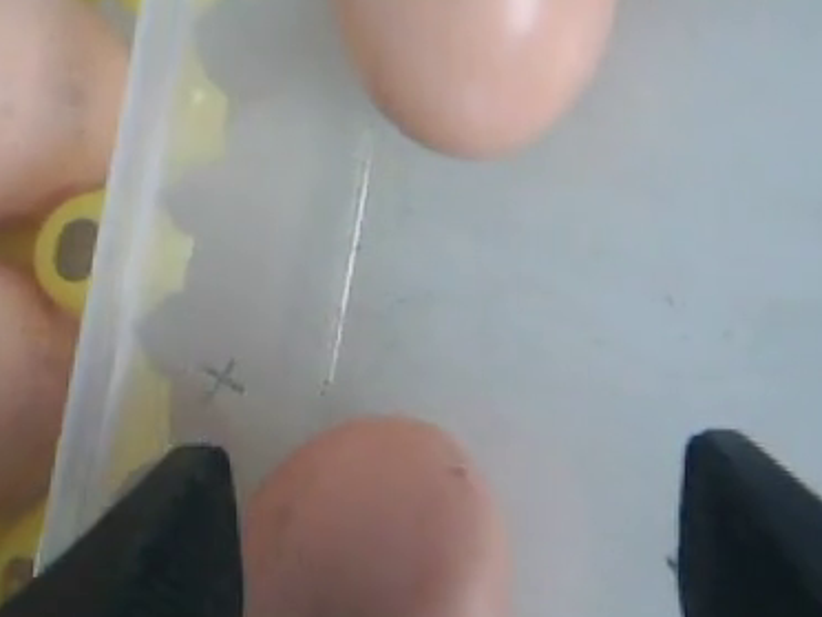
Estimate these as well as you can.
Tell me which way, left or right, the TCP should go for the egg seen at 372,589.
From the hand's current position, the egg seen at 372,589 is to the left.
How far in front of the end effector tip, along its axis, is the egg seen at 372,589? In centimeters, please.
Along the gripper's pointing direction, the egg seen at 372,589 lies ahead of the fingertips by 1.2 cm.
